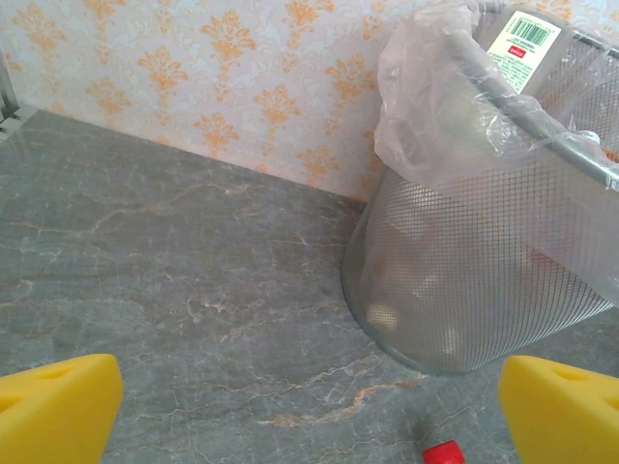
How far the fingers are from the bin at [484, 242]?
The fingertips are 206 millimetres from the bin at [484, 242].
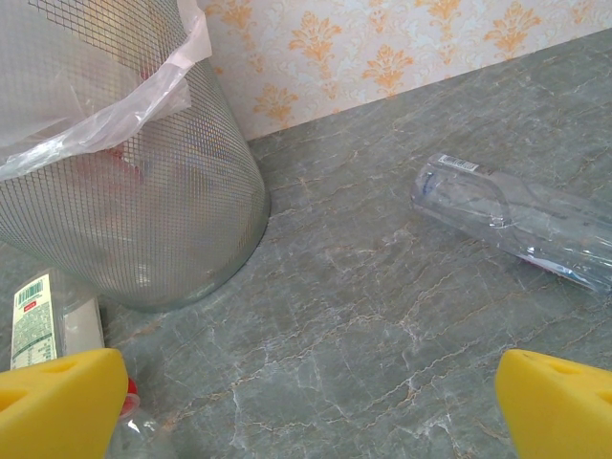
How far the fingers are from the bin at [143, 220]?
The fingertips are 226 millimetres from the bin at [143, 220].
